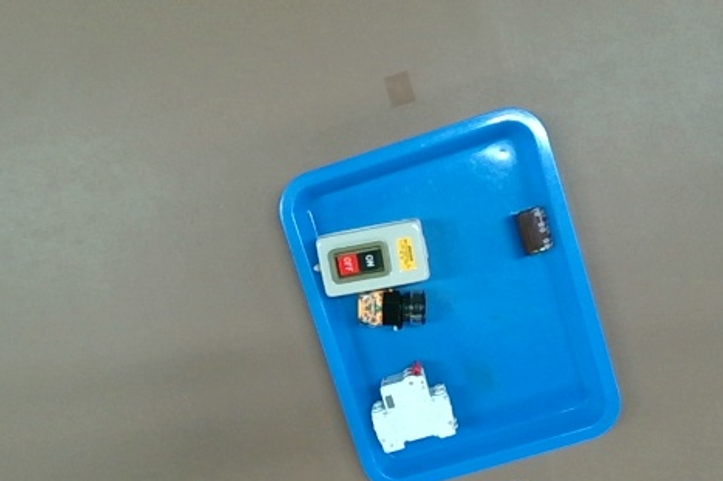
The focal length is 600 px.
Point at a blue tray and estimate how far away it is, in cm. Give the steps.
Location: (513, 337)
Edges: (403, 142), (498, 464)
Apparent size = √((498 − 403)² + (464 − 142)²) = 336 px
Physical size ≈ 33.1 cm
Depth = focal length × physical size ÷ apparent size = 600 × 33.1 ÷ 336 = 59.1 cm
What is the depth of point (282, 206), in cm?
58.1
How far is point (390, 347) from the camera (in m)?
0.619
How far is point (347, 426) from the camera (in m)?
0.634
